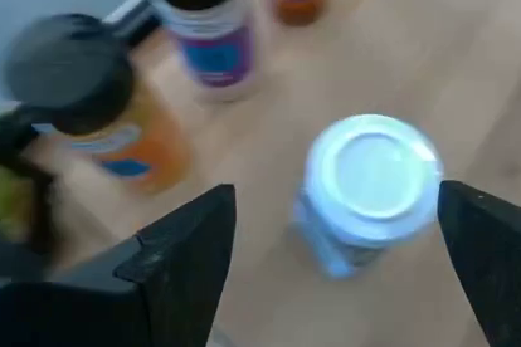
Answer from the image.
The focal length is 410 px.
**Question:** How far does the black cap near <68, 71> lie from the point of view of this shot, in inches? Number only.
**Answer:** 5.9

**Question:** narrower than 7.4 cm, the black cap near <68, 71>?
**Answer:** Yes

